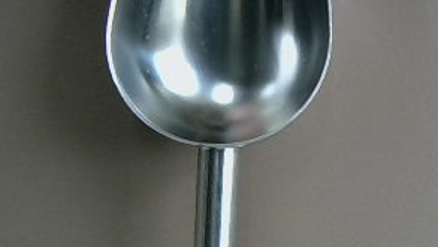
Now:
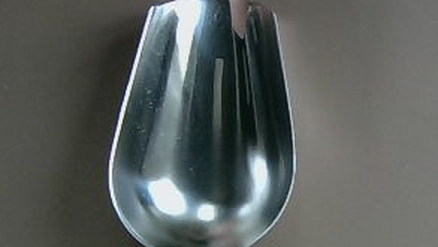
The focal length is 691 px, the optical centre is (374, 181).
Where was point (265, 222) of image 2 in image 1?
[294, 105]
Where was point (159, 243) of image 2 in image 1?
[168, 126]
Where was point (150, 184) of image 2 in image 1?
[155, 57]
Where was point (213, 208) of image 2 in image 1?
[230, 89]
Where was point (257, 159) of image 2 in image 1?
[284, 31]
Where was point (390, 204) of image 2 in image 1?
[436, 90]
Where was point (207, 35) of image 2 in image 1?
out of view
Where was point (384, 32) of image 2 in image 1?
out of view
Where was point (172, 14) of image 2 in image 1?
out of view
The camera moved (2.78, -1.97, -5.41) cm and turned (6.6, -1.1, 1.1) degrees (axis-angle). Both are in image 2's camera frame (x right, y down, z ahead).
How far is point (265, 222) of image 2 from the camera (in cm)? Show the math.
Match in image 1: (294, 105)
Lens distortion: small
With the camera's turn undone = (294, 105) rotated by (-6.6, 1.1, -1.1) degrees = (307, 186)
Shift in x = 307 − 265 = 42 px
Pixels from centre = 307 − 374 = -67 px
Depth = (focal length × move right − pixels from centre × move ahead) ÷ shift = (691 × 2.78 − (-67) × (-5.41)) ÷ 42 = (1920.98 − 362.47) ÷ 42 = 1558.51 ÷ 42 = 37.1 cm
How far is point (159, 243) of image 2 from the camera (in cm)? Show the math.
Match in image 1: (168, 126)
Lens distortion: small
With the camera's turn undone = (168, 126) rotated by (-6.6, 1.1, -1.1) degrees = (183, 210)
Shift in y = 210 − 243 = -33 px
Pixels from centre = 210 − 181 = 29 px
Depth = (focal length × move down − pixels from centre × move ahead) ÷ shift = (691 × (-1.97) − 29 × (-5.41)) ÷ (-33) = (-1361.27 − (-156.89)) ÷ (-33) = -1204.38 ÷ (-33) = 36.5 cm
